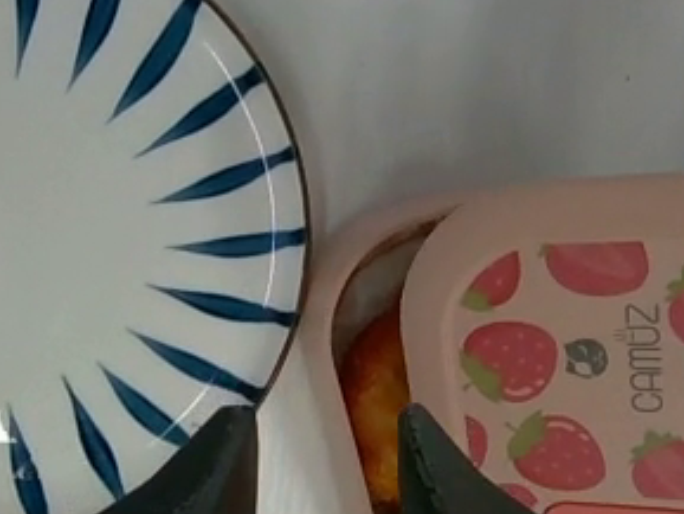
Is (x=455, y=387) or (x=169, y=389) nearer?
(x=455, y=387)

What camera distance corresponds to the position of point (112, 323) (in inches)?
11.89

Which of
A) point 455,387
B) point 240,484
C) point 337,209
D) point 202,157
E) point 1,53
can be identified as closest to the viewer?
point 240,484

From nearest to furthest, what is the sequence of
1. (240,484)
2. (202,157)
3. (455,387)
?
(240,484) < (455,387) < (202,157)

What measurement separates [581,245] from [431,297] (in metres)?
0.04

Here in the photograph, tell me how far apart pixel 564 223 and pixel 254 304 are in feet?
0.44

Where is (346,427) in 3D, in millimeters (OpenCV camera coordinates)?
(1, 57, 308)

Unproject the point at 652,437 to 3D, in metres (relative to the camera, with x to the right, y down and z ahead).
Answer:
(0.072, 0.042, 0.216)

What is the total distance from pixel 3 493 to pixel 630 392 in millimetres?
202

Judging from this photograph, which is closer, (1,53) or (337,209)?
(1,53)

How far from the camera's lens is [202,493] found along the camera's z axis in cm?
10.3

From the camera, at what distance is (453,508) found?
0.10 metres

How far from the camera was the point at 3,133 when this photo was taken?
0.929 feet

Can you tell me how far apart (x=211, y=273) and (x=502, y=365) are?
0.398 ft

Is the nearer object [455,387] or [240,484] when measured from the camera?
[240,484]

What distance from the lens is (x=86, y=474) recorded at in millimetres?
304

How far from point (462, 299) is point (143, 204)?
12.5cm

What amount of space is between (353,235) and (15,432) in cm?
13.1

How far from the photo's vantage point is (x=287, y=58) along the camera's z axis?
12.33 inches

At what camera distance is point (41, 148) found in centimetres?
28.7

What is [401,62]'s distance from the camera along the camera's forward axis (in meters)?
0.33

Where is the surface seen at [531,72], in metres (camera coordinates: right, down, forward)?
(0.068, -0.067, 0.342)

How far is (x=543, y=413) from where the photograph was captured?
8.74 inches
